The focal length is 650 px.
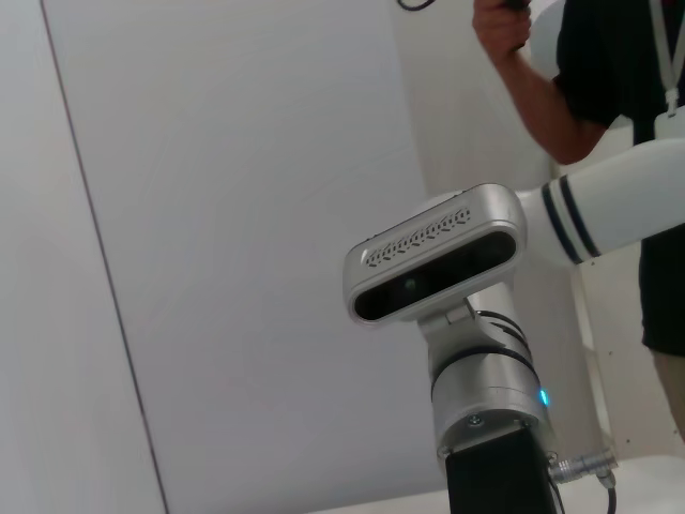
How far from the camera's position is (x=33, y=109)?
69.4 centimetres

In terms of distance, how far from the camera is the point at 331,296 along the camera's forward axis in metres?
0.758

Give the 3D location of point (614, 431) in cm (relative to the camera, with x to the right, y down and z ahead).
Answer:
(76.7, 47.0, 180.8)

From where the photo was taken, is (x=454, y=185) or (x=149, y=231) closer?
(x=149, y=231)

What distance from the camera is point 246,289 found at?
76.5 cm

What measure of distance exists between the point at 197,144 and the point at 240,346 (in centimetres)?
24.1

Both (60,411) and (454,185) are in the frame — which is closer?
(60,411)

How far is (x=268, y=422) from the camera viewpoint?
780 millimetres

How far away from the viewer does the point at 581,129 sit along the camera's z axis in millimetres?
975

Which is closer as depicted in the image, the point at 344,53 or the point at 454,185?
the point at 344,53

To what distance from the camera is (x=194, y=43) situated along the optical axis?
2.402 feet

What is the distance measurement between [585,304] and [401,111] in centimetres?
125.2

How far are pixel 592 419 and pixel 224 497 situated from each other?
1.352 m

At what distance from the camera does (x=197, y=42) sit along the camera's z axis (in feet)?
2.401

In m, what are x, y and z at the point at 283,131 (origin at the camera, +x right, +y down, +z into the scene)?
(-0.059, -0.146, 0.739)

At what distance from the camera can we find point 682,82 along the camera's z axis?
2.522 ft

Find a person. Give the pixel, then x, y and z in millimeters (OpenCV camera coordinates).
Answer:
(610, 96), at (383, -228, 918)

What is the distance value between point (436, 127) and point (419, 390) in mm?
1000
